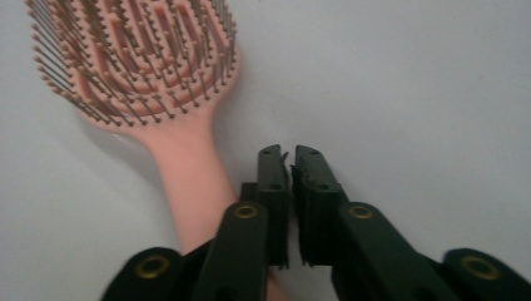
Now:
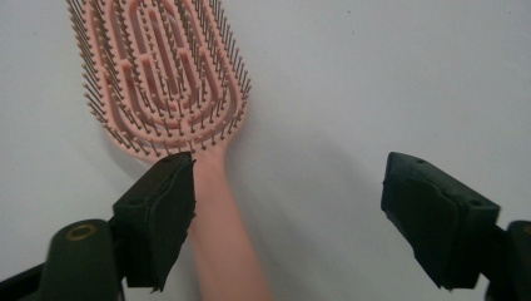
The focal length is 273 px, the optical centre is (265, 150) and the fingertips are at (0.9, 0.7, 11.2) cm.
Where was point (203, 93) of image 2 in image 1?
[182, 46]
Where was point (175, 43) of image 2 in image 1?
out of view
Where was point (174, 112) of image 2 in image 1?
[149, 74]
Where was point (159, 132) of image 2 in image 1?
[132, 99]
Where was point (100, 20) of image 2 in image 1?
out of view
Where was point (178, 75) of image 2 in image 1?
[151, 31]
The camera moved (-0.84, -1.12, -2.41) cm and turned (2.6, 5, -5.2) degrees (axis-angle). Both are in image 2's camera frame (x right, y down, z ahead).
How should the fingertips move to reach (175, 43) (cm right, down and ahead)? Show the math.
In image 1: out of view, so can't triangulate
Depth ≈ 14.6 cm
Right of the camera = (x − centre x) × depth ÷ focal length = (175 − 265) × 14.6 ÷ 273 = -4.8 cm
Down from the camera = (y − centre y) × depth ÷ focal length = (43 − 150) × 14.6 ÷ 273 = -5.7 cm
Offset = (right, down, depth) − fingertips = (-4.8, -5.7, 14.6) − (0.9, 0.7, 11.2) = (-5.7, -6.4, 3.4) cm
Between the fingers? no
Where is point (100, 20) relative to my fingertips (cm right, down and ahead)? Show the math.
In image 1: out of view, so can't triangulate
Depth ≈ 13.5 cm
Right of the camera = (x − centre x) × depth ÷ focal length = (100 − 265) × 13.5 ÷ 273 = -8.2 cm
Down from the camera = (y − centre y) × depth ÷ focal length = (20 − 150) × 13.5 ÷ 273 = -6.4 cm
Offset = (right, down, depth) − fingertips = (-8.2, -6.4, 13.5) − (0.9, 0.7, 11.2) = (-9.1, -7.1, 2.3) cm
Between the fingers? no
